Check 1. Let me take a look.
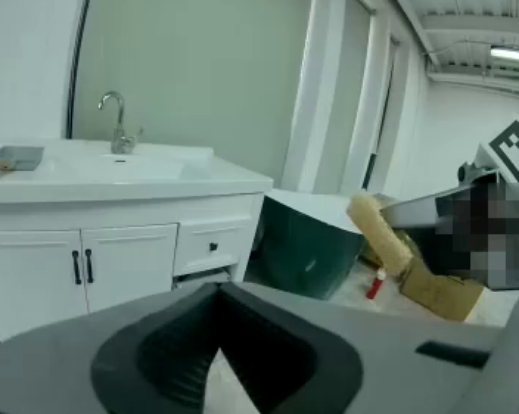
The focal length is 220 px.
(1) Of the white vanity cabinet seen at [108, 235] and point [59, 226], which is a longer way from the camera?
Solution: the white vanity cabinet seen at [108, 235]
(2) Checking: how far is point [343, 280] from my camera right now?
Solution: approx. 1.342 metres
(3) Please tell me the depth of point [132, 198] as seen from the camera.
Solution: approx. 0.549 metres
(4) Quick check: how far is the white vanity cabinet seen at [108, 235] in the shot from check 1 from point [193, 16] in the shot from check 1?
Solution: approx. 1.256 metres
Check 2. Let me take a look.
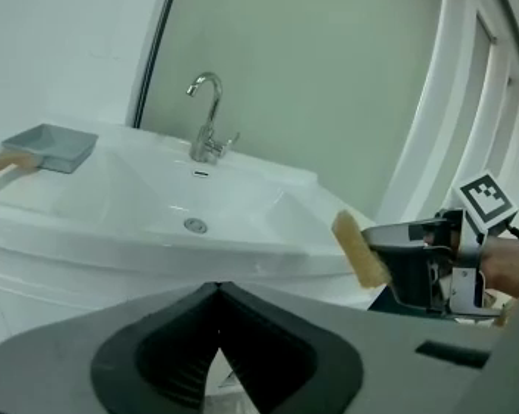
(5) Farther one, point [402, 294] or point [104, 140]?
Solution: point [104, 140]
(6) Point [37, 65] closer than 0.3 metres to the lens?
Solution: no
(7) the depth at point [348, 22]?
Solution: approx. 0.853 metres
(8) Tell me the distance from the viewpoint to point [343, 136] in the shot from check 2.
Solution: approx. 1.121 metres
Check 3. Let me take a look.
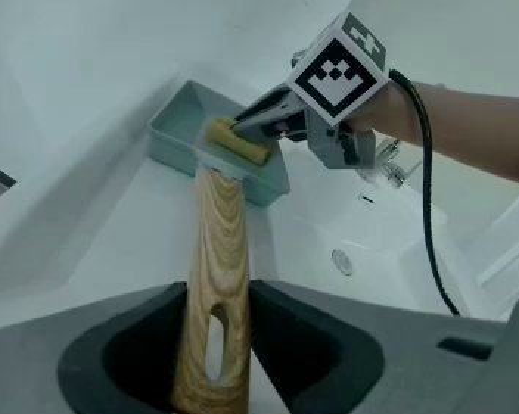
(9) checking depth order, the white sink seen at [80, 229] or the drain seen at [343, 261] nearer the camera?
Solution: the white sink
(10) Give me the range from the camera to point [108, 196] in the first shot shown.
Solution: approx. 0.503 metres
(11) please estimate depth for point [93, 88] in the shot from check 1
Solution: approx. 0.798 metres
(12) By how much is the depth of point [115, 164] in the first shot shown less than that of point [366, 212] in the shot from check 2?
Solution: 0.703 metres
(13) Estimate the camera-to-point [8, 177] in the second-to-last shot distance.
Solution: approx. 0.232 metres
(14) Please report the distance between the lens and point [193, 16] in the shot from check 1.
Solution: approx. 0.960 metres
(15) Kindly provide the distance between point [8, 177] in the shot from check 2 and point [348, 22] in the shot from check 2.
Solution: approx. 1.368 metres
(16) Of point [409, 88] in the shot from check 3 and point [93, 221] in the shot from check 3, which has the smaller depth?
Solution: point [93, 221] in the shot from check 3
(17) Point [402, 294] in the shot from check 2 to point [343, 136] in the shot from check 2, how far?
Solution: approx. 1.005 metres
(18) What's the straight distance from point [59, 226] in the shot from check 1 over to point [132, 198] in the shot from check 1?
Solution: approx. 0.218 metres
